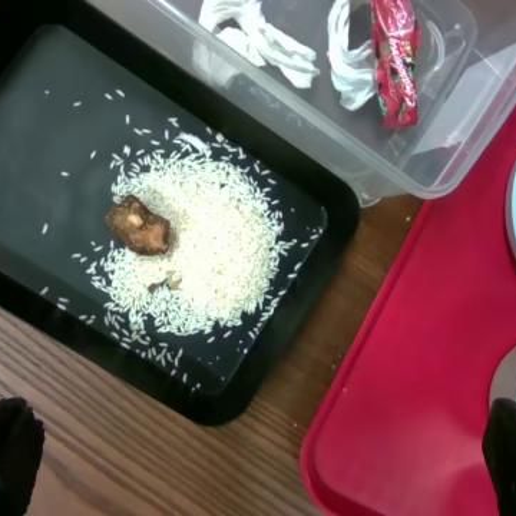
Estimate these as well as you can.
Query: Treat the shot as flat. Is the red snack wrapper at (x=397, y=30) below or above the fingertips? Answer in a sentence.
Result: The red snack wrapper at (x=397, y=30) appears above the fingertips in the shot.
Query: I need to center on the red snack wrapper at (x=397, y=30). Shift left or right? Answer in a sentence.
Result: With the gripper as reference, the red snack wrapper at (x=397, y=30) sits to the right.
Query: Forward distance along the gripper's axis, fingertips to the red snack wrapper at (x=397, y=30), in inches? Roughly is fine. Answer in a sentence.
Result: For the fingertips to be even with the red snack wrapper at (x=397, y=30), the arm must advance 12 inches.
